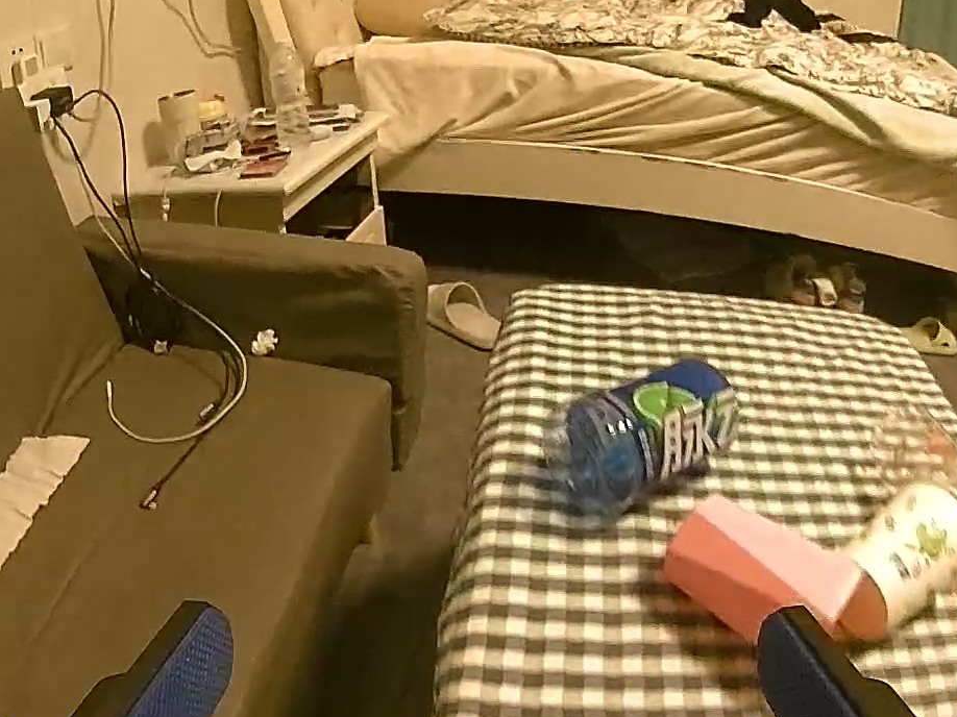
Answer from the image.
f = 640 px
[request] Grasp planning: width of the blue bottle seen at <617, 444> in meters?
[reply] ~0.061 m.
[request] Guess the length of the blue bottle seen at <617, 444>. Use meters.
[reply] ~0.121 m.
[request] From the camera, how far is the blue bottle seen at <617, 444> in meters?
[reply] ~0.344 m.
